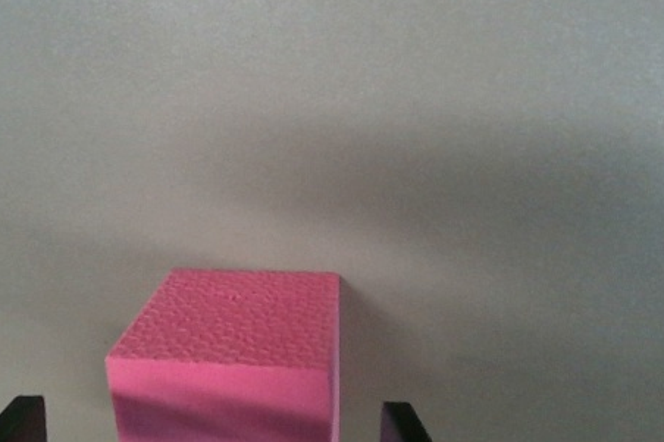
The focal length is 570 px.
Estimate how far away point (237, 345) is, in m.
0.157
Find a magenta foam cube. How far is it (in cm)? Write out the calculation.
Pixel: (224, 378)
Opposite edges: (115, 407), (337, 412)
Span in pixels = √((337 - 115)² + (412 - 407)²) = 222 px
True span ≈ 6.0 cm
Depth = focal length · true span / span in pixels = 570 · 6.0 / 222 = 15.4 cm
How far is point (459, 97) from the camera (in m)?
0.173
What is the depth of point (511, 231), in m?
0.182
